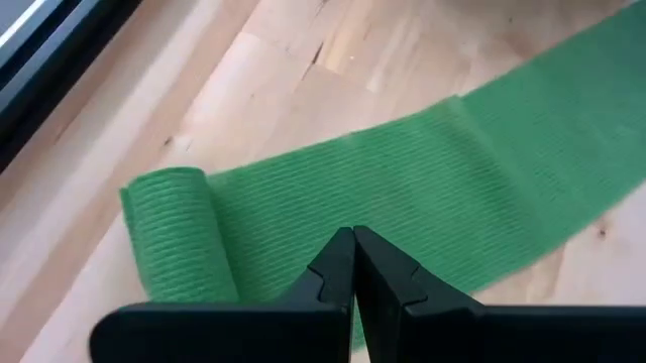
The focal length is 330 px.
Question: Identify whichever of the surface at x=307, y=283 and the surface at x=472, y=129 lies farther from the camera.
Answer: The surface at x=472, y=129.

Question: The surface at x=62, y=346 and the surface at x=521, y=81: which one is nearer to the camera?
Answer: The surface at x=62, y=346.

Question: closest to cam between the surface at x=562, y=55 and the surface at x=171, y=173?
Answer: The surface at x=171, y=173.

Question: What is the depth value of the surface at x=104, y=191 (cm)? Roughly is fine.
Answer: 15cm.

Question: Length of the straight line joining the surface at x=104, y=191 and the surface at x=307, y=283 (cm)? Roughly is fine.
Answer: 14cm.

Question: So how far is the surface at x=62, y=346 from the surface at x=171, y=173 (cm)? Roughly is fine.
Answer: 9cm.

